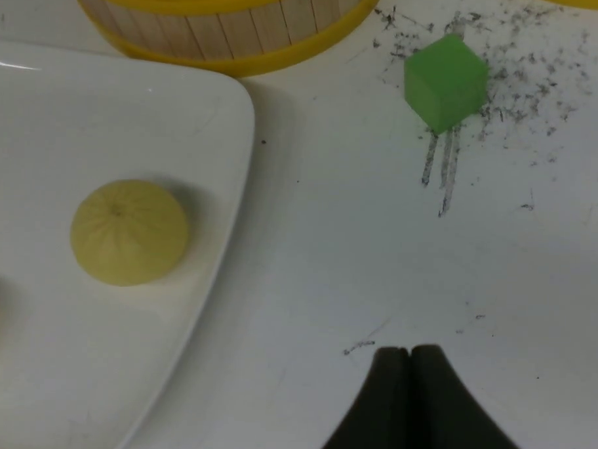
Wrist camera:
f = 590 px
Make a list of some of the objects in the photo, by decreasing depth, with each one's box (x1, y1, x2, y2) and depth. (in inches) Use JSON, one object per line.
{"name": "green cube", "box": [405, 34, 488, 134], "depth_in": 12.7}
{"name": "yellow round object", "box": [70, 180, 189, 286], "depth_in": 11.0}

